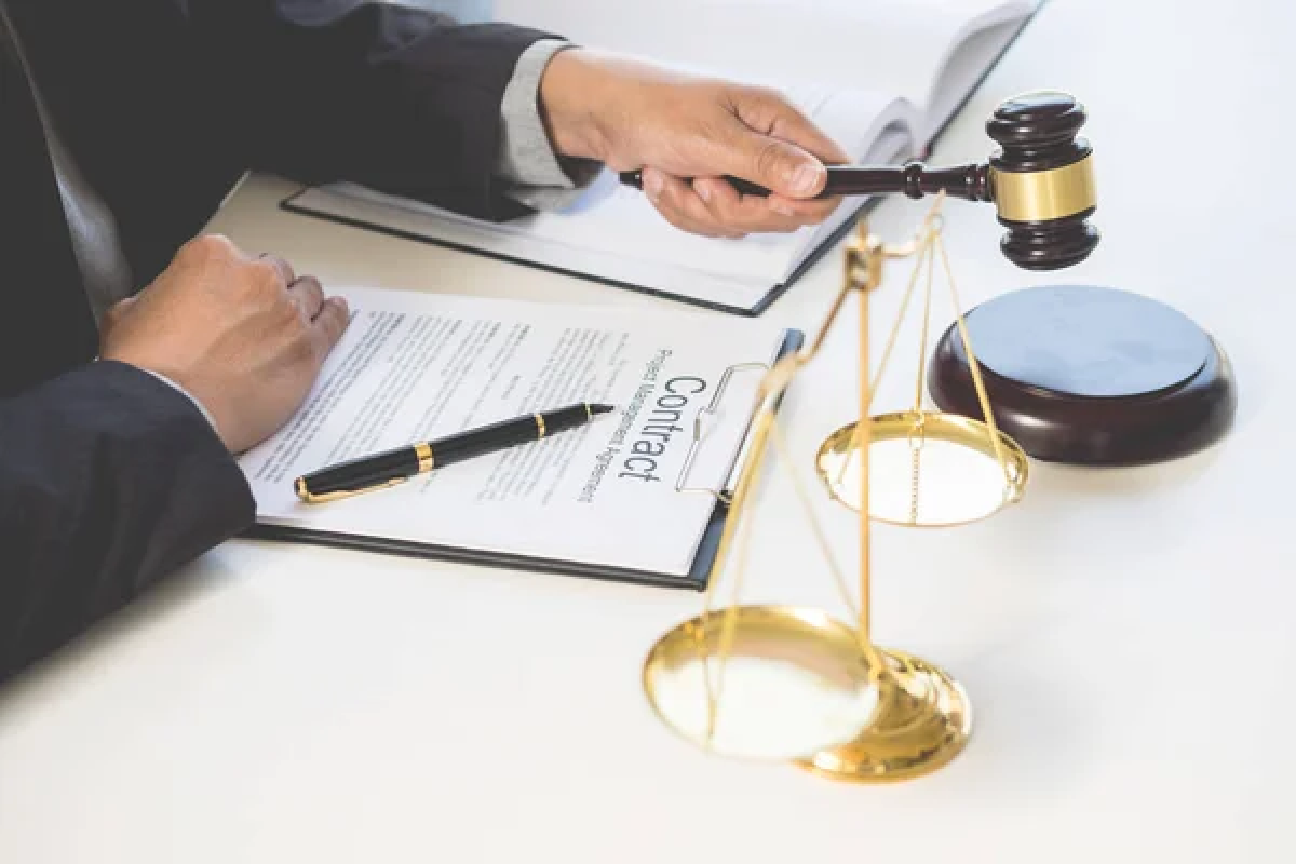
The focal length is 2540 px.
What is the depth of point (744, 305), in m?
1.192
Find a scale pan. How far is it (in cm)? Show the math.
Position in the image: (763, 683)
Opposite edges: (644, 677), (878, 690)
Apparent span = √((878 - 644)² + (690 - 677)²) = 234 px
True span ≈ 7.9 cm
Depth = focal length × true span / apparent span = 2540 × 7.9 / 234 = 85.8 cm
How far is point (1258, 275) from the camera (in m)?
1.179
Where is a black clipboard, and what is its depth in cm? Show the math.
Position in the image: (558, 564)
Opposite edges: (243, 534), (748, 456)
Apparent span = √((748 - 243)² + (534 - 456)²) = 511 px
True span ≈ 20.1 cm
Depth = focal length × true span / apparent span = 2540 × 20.1 / 511 = 99.9 cm
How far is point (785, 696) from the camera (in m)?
0.854
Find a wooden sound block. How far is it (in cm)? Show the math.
Position in the image: (1089, 376)
Opposite edges: (936, 353), (1236, 398)
Apparent span = √((1236 - 936)² + (398 - 353)²) = 303 px
True span ≈ 12.5 cm
Depth = focal length × true span / apparent span = 2540 × 12.5 / 303 = 104.8 cm
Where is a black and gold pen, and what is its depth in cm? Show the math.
Position in the image: (437, 454)
Opposite edges: (297, 493), (610, 407)
Apparent span = √((610 - 297)² + (493 - 407)²) = 325 px
True span ≈ 13.5 cm
Depth = focal length × true span / apparent span = 2540 × 13.5 / 325 = 105.5 cm
